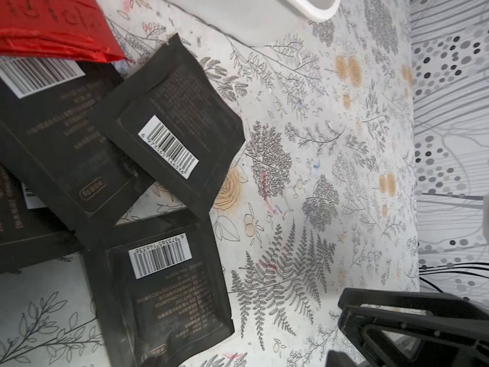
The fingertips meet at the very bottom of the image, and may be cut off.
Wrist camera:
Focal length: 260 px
From the end effector fingertips to the black sachet at (168, 297) it is 0.07m.
